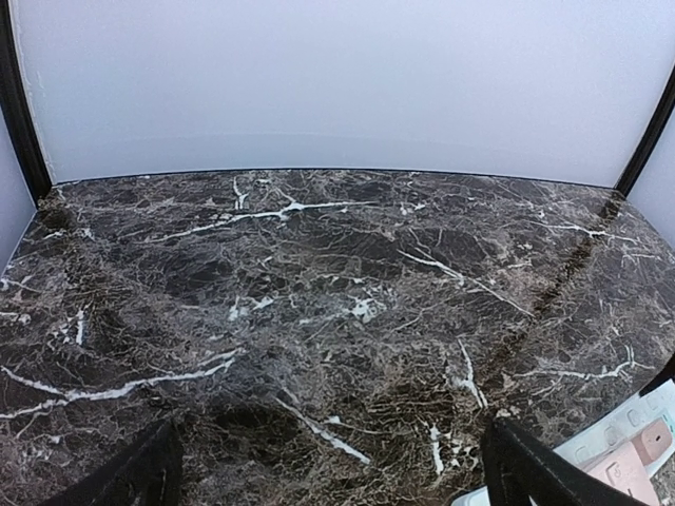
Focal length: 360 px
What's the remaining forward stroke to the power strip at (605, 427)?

About 3.2 in.

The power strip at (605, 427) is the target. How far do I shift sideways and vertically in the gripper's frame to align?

Move the gripper 9.3 in right and 5.5 in down.

